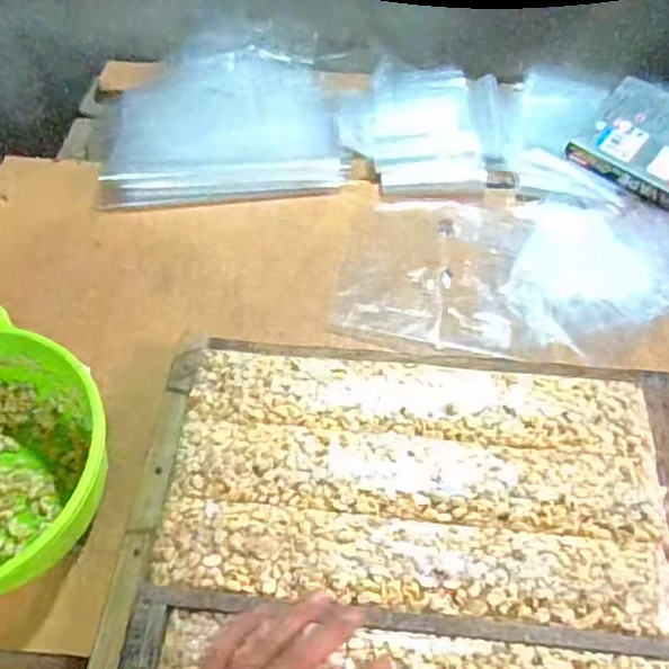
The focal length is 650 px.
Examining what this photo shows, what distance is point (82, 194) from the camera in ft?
2.44

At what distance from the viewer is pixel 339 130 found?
0.78 m

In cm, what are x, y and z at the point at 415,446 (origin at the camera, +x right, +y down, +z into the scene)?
(6.3, 8.8, 50.8)

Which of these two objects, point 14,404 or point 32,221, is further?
point 32,221

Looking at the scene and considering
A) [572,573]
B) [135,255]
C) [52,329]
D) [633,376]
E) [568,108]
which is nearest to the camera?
[572,573]

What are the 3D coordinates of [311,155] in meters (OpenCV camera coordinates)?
(-0.027, -0.211, 0.764)

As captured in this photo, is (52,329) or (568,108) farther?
(568,108)

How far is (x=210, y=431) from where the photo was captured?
51.4 cm

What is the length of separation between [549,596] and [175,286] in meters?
0.45

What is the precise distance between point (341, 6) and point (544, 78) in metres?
0.27

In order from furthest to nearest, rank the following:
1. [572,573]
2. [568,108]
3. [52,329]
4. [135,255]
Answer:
[568,108], [135,255], [52,329], [572,573]

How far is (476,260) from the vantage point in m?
0.69

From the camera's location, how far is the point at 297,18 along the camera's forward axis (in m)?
0.83

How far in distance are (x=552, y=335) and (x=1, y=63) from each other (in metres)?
0.84

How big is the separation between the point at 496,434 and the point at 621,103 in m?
0.48

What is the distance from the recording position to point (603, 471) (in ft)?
1.62

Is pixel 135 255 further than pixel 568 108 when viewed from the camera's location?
No

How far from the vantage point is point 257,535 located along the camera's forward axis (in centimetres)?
47.1

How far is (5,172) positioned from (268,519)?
54.8 centimetres

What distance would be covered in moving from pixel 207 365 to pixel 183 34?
50.5 cm

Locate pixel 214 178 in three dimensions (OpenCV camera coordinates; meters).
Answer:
(-0.141, -0.184, 0.762)

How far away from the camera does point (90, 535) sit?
532 millimetres

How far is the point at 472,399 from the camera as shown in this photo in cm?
52.5
